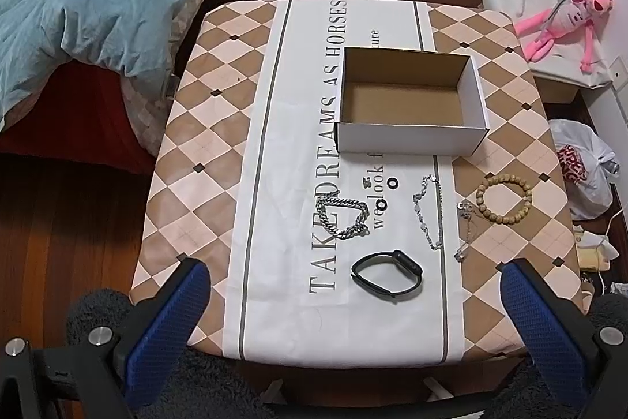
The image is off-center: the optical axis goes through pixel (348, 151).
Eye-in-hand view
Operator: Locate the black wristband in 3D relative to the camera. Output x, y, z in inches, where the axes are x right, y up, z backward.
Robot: (1.9, -4.2, -14.8)
